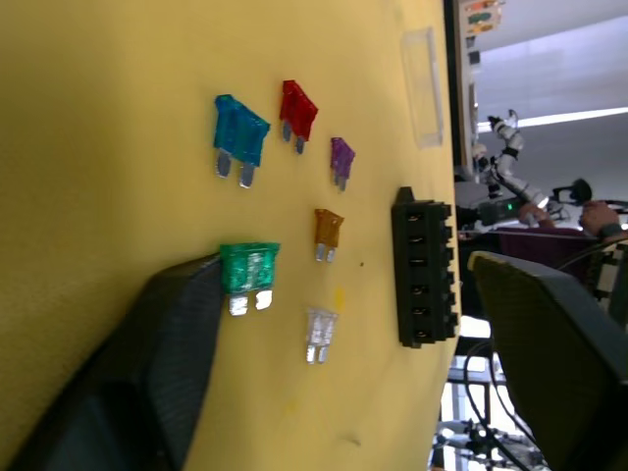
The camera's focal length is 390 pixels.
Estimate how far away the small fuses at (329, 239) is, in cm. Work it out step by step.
Actual span ≈ 2.1 cm
Endpoints: (329, 210), (329, 262)
Span in the image = 262 − 210 = 52 px
Depth = focal length × actual span / span in the image = 390 × 2.1 / 52 = 15.8 cm
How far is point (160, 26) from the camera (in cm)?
8.8
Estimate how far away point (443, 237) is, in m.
0.243
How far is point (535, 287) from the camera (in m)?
0.074
